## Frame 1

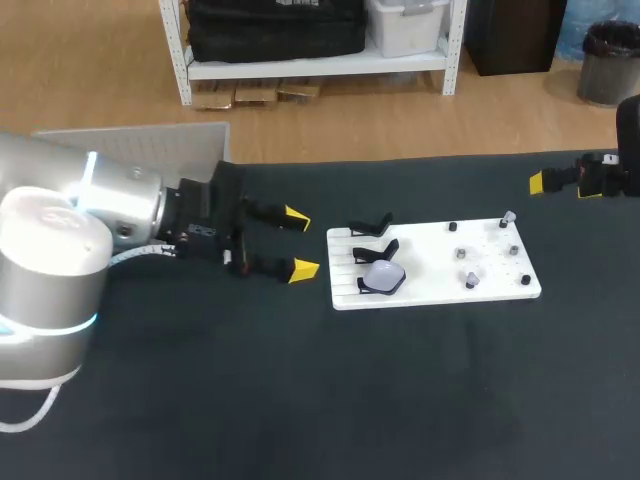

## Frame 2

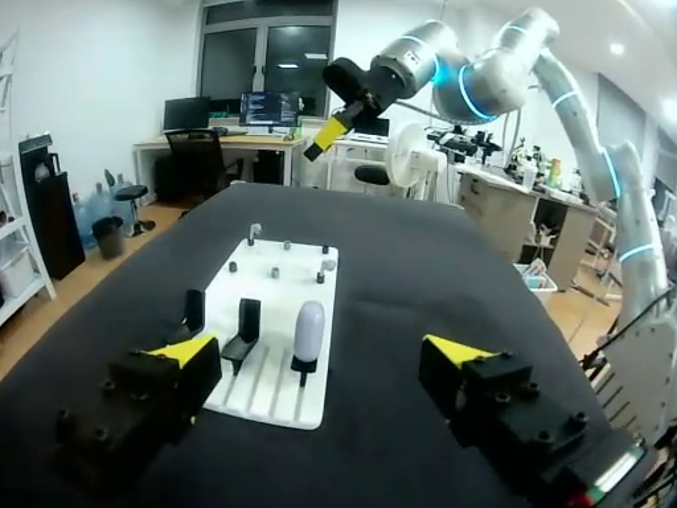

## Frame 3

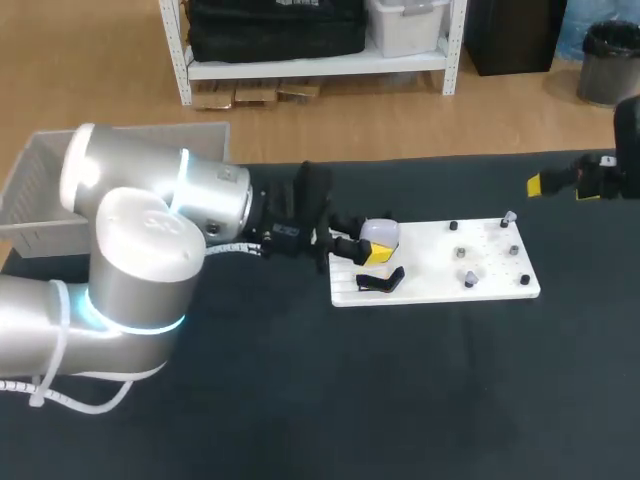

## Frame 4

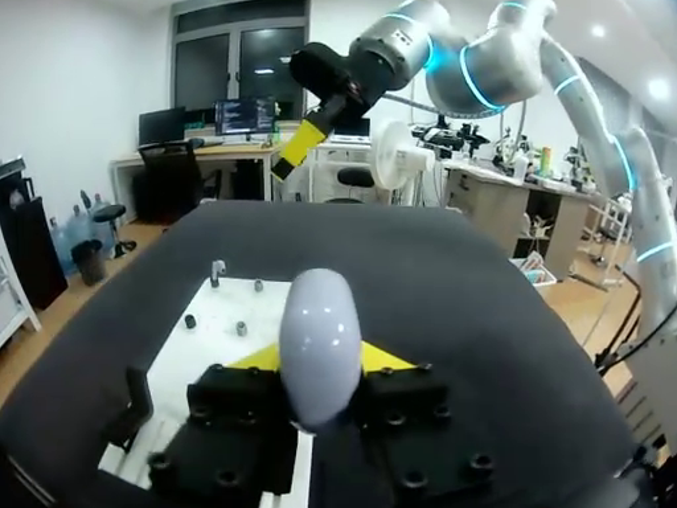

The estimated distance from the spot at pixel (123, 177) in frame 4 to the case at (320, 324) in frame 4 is 119 inches.
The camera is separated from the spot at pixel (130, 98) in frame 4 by 75 inches.
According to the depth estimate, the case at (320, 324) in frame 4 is 3 inches from the camera.
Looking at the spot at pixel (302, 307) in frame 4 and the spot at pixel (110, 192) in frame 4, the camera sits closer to the spot at pixel (302, 307) in frame 4.
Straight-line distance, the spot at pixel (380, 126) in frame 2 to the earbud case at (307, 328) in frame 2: 105 inches.
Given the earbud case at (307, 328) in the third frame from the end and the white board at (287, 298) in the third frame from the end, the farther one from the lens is the white board.
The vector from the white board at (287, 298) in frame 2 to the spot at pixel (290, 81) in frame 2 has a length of 119 inches.
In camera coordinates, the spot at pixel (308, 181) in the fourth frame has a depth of 98 inches.
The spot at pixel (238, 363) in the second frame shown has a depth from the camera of 9 inches.
